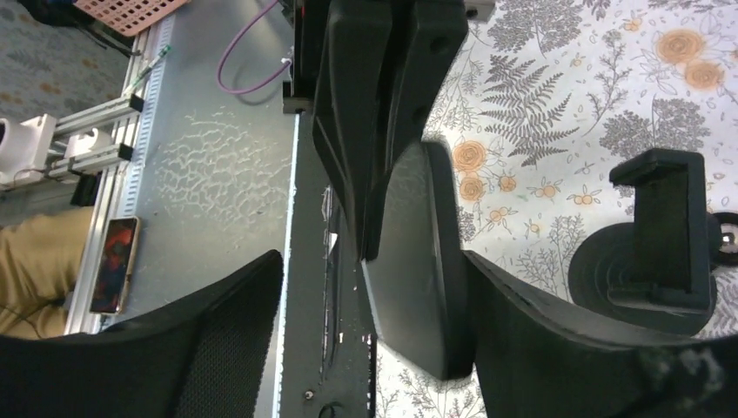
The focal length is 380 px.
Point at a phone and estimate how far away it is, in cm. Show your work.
Pixel: (121, 239)
Opposite edges: (105, 313), (126, 218)
Span in the image = sqrt((126 - 105)**2 + (313 - 218)**2) = 97 px
Physical span ~ 16.1 cm
Depth = focal length * physical span / span in the image = 380 * 16.1 / 97 = 63.1 cm
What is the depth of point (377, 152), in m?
0.17
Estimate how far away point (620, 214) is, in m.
0.37
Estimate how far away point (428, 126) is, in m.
0.48
